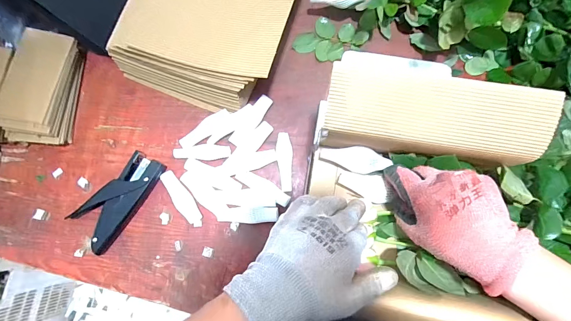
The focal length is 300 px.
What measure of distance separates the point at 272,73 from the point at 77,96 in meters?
0.319

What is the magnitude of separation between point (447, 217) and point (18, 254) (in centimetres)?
58.4

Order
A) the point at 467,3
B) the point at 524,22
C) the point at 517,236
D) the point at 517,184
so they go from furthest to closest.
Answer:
the point at 524,22 > the point at 467,3 > the point at 517,184 > the point at 517,236

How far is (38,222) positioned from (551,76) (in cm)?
81.5

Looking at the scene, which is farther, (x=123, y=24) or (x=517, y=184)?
(x=123, y=24)

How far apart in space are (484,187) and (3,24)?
27.60 inches

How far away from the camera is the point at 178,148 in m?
0.472

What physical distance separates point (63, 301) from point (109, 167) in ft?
3.404

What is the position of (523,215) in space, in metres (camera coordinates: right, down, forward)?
(0.269, 0.062, 0.342)

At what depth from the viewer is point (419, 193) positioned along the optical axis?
280 millimetres

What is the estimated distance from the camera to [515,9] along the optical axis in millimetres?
470

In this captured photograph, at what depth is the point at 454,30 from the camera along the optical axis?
45.7 cm

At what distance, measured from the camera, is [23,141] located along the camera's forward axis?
1.548 feet

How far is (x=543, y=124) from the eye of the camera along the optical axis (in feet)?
0.922

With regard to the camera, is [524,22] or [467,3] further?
[524,22]

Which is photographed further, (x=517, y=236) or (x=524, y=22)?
(x=524, y=22)

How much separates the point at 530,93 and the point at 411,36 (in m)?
0.277

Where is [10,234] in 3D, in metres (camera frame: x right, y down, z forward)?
(-0.420, 0.112, 0.462)

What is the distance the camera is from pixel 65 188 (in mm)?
470

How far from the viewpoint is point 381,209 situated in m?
0.371

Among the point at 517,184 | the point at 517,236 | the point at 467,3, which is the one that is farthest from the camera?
the point at 467,3

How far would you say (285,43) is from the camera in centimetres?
50.7

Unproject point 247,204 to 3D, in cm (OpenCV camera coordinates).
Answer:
(-5.6, 6.5, 44.9)
